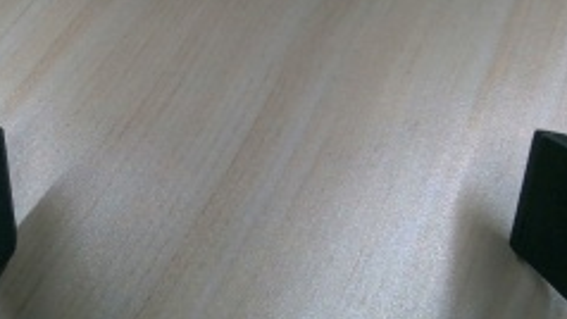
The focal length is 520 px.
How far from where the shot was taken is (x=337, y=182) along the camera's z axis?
105 mm

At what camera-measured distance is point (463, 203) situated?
0.349ft

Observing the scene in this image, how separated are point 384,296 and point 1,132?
71mm

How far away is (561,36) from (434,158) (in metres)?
0.05

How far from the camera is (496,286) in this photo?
101 millimetres

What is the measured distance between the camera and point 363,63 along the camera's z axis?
0.12m

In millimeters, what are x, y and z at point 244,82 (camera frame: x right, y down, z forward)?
(-9, -17, 111)

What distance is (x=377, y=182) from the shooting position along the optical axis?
0.11 m

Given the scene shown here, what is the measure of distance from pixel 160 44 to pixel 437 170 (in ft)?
0.21

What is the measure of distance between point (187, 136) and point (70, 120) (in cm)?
2.5

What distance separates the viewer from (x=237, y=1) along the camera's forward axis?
4.67 inches

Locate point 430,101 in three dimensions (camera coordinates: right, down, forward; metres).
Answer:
(0.031, -0.013, 0.114)

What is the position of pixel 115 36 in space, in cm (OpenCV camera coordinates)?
(-3.8, -2.8, 11.1)

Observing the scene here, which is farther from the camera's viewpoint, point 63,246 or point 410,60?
point 410,60

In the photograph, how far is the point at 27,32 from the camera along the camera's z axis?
4.30 inches

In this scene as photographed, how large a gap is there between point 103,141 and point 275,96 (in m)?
0.04

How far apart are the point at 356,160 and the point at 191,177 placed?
0.03 metres

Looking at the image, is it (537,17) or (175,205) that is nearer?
(175,205)

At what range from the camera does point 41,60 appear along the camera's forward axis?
10.7 cm

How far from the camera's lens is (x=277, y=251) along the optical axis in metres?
0.10

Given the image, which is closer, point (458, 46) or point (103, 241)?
point (103, 241)
